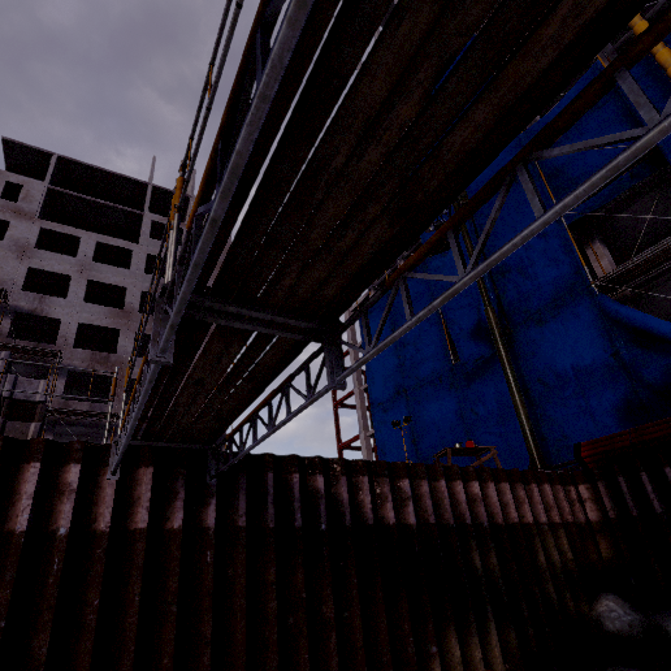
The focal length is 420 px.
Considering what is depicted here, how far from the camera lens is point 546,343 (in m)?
19.5

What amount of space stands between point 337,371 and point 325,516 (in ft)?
15.3

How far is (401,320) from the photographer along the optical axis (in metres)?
29.0

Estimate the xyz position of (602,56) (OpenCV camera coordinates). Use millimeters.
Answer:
(12949, -13517, 22216)

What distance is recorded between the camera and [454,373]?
23.9 meters

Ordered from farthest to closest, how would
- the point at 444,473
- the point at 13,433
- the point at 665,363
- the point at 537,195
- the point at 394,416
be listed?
the point at 394,416
the point at 665,363
the point at 444,473
the point at 13,433
the point at 537,195

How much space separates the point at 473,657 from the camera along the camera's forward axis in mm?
7402

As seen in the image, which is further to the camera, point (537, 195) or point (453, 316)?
point (453, 316)

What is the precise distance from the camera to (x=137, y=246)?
3557 centimetres

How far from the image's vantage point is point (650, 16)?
68.6 ft

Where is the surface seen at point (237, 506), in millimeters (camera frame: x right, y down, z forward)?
(-1603, 2800, 6532)

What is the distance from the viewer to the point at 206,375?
14.3ft

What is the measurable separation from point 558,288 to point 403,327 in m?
19.3

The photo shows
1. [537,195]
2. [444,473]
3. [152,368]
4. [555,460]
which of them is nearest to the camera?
[537,195]

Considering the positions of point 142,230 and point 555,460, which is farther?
point 142,230

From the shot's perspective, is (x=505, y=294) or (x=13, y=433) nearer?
(x=13, y=433)

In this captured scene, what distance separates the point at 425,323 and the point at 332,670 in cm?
2227

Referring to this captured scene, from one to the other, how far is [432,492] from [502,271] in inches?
648

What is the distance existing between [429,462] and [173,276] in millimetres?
23636

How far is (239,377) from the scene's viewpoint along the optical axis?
450cm

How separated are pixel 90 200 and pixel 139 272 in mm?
8250

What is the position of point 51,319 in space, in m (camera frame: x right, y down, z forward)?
(-20.85, -1.15, 29.16)

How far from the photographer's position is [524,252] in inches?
848
